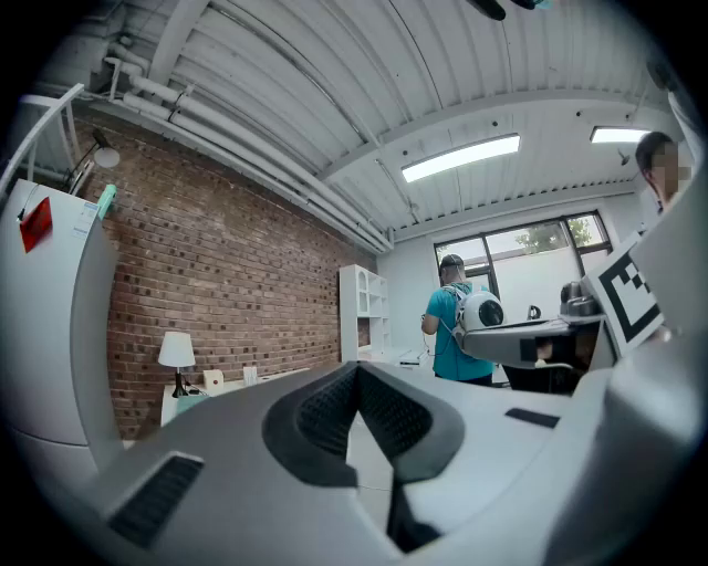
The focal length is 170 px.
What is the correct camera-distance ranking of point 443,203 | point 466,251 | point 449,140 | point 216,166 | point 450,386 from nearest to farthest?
point 450,386 < point 216,166 < point 449,140 < point 443,203 < point 466,251

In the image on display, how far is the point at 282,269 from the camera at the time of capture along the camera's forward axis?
149.3 cm

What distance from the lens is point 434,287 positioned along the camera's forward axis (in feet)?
8.410

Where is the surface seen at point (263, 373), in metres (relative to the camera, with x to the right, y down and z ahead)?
(-0.727, 0.731, 1.160)

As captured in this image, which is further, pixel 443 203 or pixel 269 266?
pixel 443 203

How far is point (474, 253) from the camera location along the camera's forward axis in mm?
2517

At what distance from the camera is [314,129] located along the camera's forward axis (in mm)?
1197

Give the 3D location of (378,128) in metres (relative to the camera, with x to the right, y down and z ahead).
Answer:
(0.226, -1.399, 1.183)

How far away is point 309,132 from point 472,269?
298.7cm

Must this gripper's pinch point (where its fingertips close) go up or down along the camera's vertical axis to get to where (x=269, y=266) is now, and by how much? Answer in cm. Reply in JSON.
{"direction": "up", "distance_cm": 19.5}

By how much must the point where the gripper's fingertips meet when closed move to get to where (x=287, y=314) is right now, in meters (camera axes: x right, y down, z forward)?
(-0.622, 0.237, 1.352)

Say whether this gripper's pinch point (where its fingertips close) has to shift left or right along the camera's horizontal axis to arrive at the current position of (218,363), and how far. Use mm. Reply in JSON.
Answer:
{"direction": "left", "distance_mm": 944}

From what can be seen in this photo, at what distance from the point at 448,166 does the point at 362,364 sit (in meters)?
1.768

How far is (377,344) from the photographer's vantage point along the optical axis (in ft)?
7.676

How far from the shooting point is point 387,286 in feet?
9.626

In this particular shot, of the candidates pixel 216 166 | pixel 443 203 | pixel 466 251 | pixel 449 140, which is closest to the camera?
pixel 216 166

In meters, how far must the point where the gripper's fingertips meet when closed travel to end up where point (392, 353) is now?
2.099

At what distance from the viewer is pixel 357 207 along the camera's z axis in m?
2.323

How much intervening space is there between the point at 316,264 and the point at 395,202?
1.476 metres

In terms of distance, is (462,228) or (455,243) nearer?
(462,228)

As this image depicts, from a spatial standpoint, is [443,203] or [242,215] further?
[443,203]

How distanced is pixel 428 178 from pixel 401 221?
1.023 metres

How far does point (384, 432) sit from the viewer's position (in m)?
0.074

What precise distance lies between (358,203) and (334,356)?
2054 mm

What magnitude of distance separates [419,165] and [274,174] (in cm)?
127.2

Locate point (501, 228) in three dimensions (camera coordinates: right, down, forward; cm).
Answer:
(254.9, -94.7, 225.1)

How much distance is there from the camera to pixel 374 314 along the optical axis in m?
2.239
